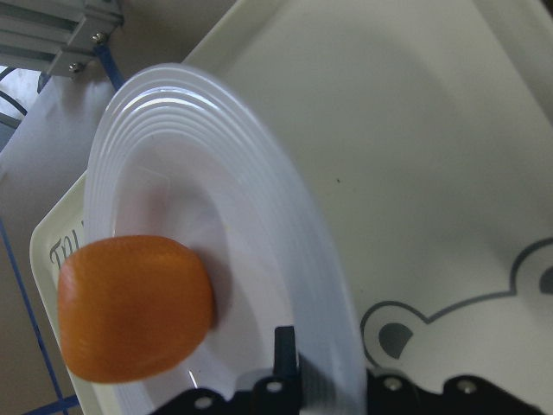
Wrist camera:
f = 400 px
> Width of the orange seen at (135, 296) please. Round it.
~9 cm
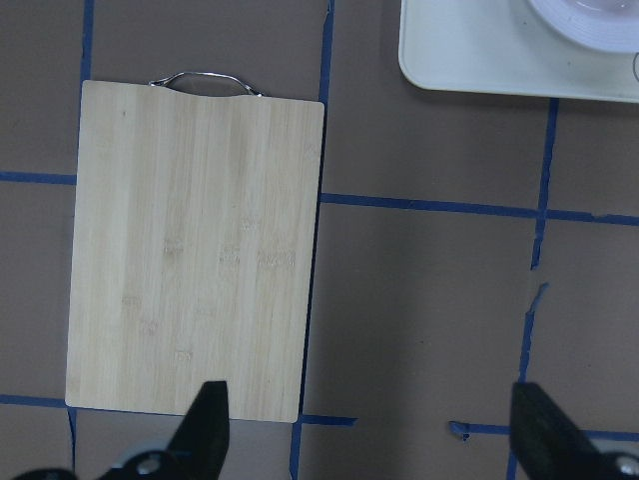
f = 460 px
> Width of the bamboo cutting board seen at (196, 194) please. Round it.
~24 cm
